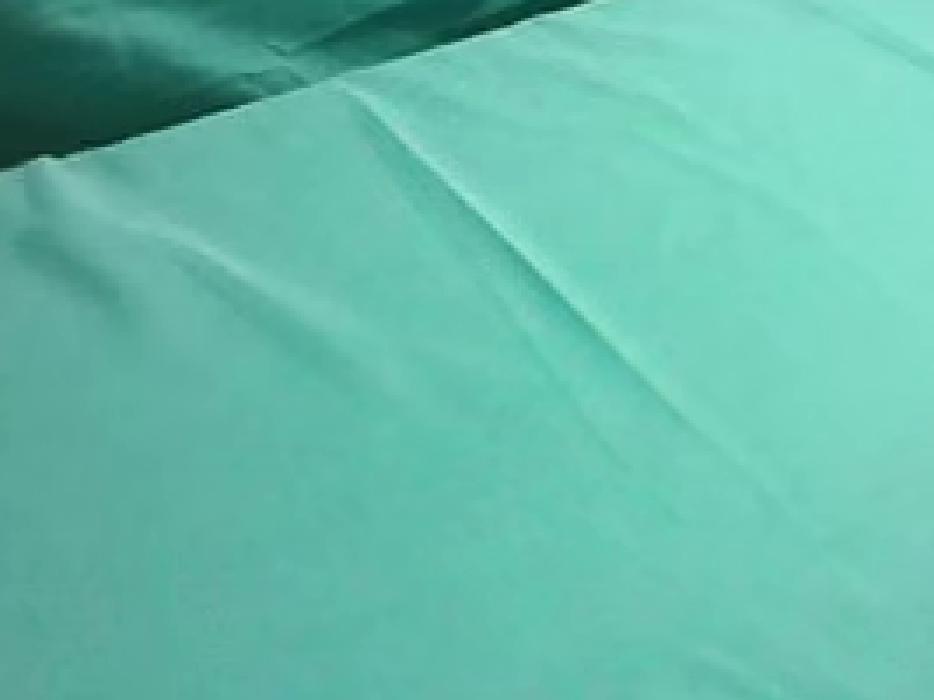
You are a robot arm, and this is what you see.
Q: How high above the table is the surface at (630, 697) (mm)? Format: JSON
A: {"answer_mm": 0}
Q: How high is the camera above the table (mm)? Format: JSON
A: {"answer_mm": 369}
